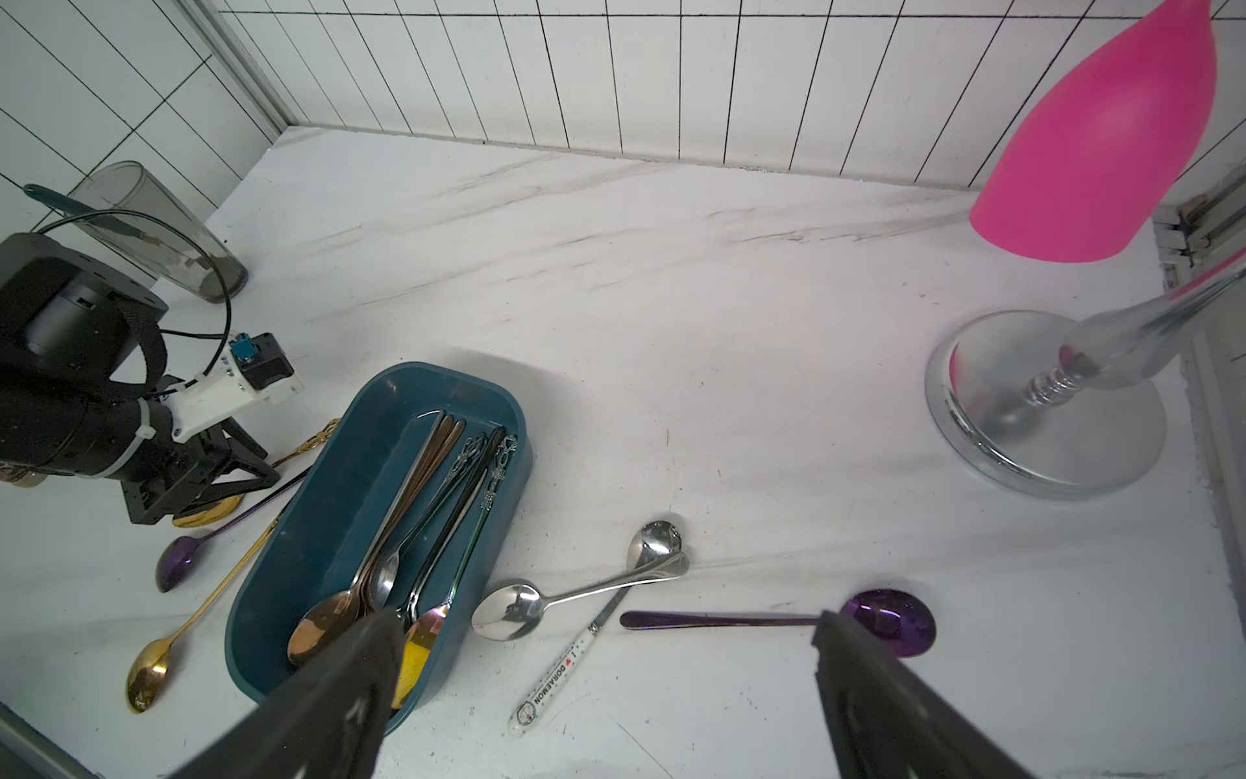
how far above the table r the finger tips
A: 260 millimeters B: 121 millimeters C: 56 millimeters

A

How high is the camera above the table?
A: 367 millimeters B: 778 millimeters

A

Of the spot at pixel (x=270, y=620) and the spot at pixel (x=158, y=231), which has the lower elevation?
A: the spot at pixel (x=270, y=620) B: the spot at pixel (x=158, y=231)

A

